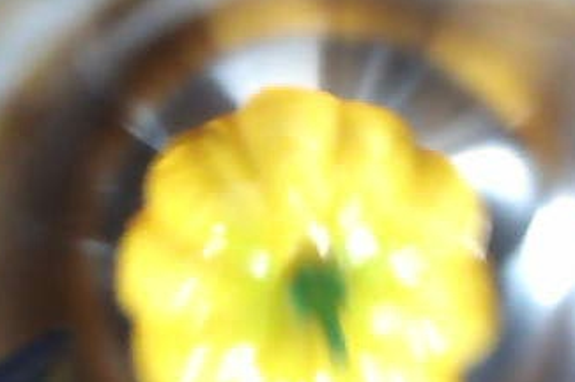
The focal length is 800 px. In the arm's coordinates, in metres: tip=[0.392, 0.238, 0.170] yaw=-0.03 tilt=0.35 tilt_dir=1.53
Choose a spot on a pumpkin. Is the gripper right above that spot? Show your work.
Pumpkin: at (308, 303)
Where the gripper would land: (334, 311)
Error right in the image ~ -0.005 m
Error up in the image ~ 0.001 m
Image right, in the arm's axes = (cos(yaw), sin(yaw)) = (cos(-0.03), sin(-0.03)) = (1.000, -0.030)
Image up, in the arm's axes = (-sin(yaw), cos(yaw)) = (0.030, 1.000)
Move = error right * image right + error up * image up = -0.005 * (1.000, -0.030) + 0.001 * (0.030, 1.000) = (-0.005, 0.001) m
Target = tip + move = (0.392, 0.238) + (-0.005, 0.001) = (0.387, 0.239) m
Length of the move = sqrt((-0.005)**2 + 0.001**2) = 0.005 m
Lined up (within 0.02 m)? 0.005 < 0.02, so yes
